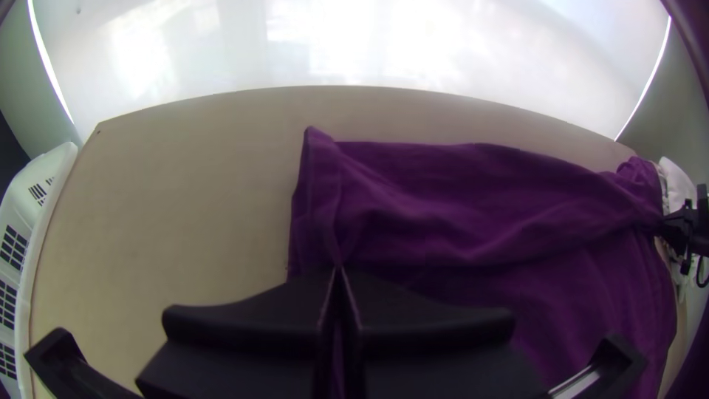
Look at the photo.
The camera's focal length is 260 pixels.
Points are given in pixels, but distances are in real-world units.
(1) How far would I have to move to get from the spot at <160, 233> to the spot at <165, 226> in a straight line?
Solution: 0.7 cm
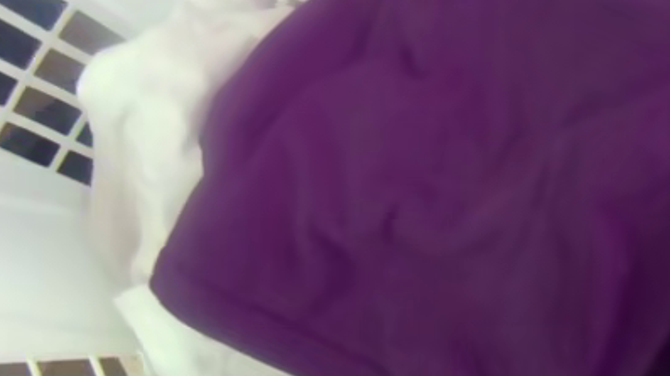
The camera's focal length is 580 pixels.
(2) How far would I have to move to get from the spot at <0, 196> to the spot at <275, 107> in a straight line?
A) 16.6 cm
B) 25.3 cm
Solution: A)
